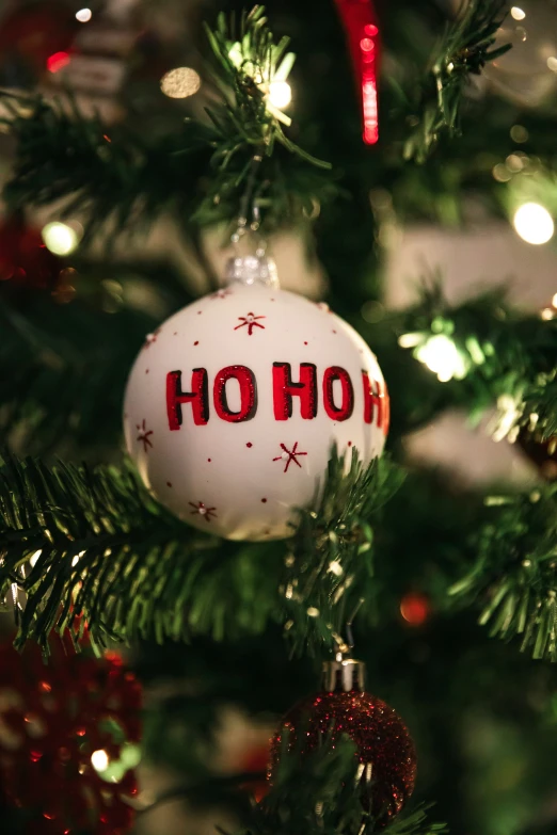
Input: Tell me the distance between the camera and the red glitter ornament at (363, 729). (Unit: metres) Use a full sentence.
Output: In camera coordinates, the red glitter ornament at (363, 729) has a depth of 0.335 metres.
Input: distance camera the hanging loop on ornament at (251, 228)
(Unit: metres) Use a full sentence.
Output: The scene depth at the hanging loop on ornament at (251, 228) is 0.392 metres.
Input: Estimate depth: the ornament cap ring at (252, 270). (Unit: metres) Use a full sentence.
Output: The distance from the camera to the ornament cap ring at (252, 270) is 0.383 metres.
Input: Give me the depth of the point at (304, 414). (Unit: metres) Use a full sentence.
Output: The camera is separated from the point at (304, 414) by 0.344 metres.
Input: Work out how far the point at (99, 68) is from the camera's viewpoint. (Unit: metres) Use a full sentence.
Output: In this image, the depth of the point at (99, 68) is roughly 0.447 metres.
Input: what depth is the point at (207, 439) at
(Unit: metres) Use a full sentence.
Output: The distance between the camera and the point at (207, 439) comes out to 0.345 metres.
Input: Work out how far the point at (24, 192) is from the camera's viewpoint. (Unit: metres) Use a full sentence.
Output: The camera sees the point at (24, 192) at a depth of 0.415 metres.
